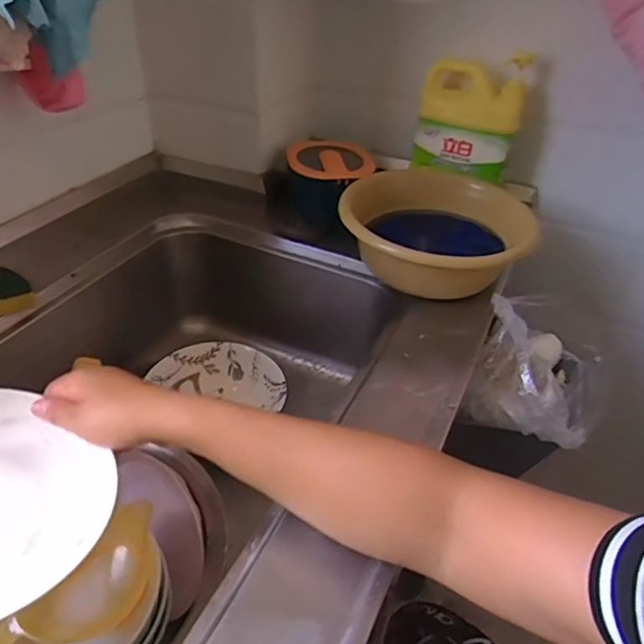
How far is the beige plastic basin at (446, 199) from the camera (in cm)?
73.8
